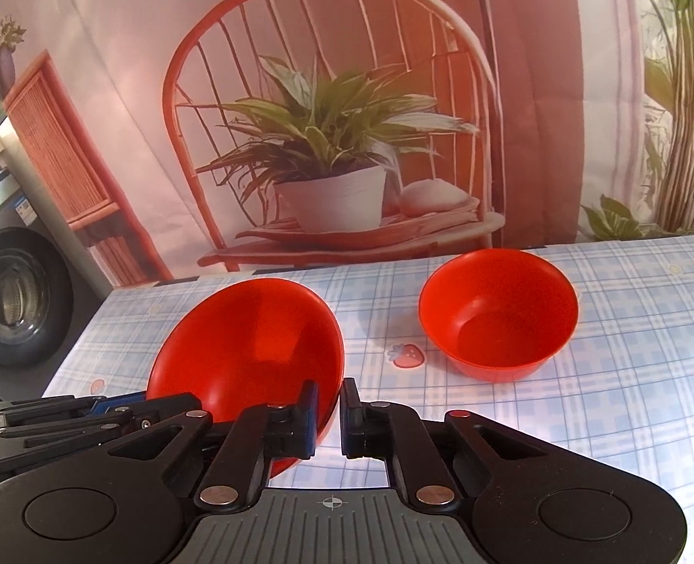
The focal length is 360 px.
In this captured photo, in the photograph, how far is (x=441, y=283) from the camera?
0.282 m

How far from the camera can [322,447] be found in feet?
0.813

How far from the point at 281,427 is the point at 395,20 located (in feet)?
1.259

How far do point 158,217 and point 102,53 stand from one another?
27.7 centimetres

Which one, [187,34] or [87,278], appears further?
[87,278]

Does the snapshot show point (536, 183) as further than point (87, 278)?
No

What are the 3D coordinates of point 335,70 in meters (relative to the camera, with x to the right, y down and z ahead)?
(-0.009, -0.230, 0.354)

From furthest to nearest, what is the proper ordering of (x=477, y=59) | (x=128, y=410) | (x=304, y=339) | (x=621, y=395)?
(x=477, y=59)
(x=621, y=395)
(x=304, y=339)
(x=128, y=410)

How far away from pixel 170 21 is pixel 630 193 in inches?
24.65

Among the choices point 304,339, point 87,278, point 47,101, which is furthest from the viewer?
point 87,278

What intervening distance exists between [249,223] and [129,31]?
33.0 cm

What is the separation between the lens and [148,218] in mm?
523

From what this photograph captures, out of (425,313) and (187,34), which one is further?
(187,34)

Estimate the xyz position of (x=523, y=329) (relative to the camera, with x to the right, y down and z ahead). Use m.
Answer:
(0.142, 0.036, 0.271)

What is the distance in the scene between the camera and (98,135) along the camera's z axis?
0.422m

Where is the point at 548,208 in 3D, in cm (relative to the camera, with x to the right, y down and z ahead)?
(27.4, -10.2, 44.1)

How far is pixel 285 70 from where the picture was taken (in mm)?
359

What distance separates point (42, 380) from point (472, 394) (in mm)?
1394

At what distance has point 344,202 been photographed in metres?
0.465

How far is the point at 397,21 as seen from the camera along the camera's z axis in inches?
12.13

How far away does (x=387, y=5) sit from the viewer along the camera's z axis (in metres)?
0.296

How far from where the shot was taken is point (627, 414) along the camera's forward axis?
192 millimetres

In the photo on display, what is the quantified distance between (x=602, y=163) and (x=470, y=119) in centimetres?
19.2
